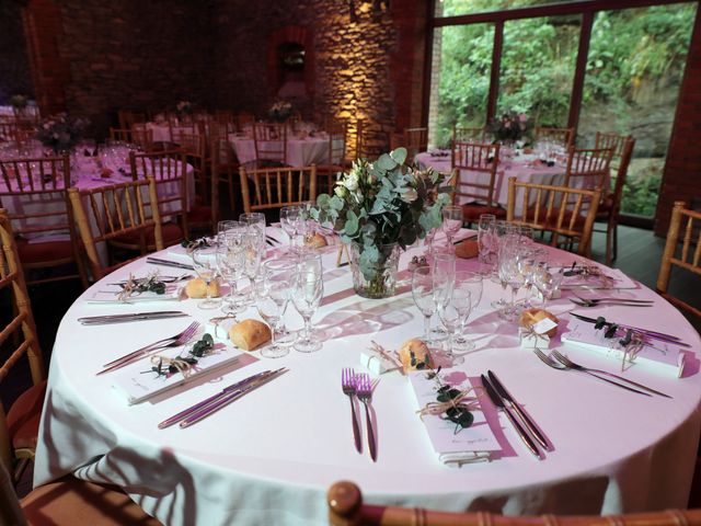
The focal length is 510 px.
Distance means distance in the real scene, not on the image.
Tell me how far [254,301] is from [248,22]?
29.9ft

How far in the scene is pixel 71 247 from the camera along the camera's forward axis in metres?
2.98

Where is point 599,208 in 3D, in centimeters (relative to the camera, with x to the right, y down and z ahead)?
(207, -45, 423)

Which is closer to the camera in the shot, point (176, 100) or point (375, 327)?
point (375, 327)

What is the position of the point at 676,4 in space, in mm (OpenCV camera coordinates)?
(3287, -2602, 5148)

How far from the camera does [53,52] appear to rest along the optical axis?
7.99 meters

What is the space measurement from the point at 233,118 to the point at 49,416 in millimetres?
7810

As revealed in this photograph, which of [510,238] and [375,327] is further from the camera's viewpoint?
[510,238]

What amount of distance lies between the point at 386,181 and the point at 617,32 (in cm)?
549

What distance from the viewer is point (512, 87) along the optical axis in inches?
257

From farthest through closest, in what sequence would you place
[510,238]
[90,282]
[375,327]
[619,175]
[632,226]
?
1. [632,226]
2. [619,175]
3. [90,282]
4. [510,238]
5. [375,327]

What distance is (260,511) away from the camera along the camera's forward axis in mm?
887

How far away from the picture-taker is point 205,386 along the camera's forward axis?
1127 millimetres

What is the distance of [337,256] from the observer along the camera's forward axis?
193 centimetres

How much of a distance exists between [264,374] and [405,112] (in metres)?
6.66

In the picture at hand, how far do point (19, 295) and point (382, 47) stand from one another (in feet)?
22.1

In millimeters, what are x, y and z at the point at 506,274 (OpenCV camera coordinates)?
(466, 34, 1523)

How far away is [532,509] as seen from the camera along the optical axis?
87 centimetres

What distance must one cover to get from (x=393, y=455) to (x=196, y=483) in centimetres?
36

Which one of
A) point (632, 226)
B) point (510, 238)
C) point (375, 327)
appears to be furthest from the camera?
point (632, 226)

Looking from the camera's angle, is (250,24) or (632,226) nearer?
(632,226)

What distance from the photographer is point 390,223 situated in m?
1.48

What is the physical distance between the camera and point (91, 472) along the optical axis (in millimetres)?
1095
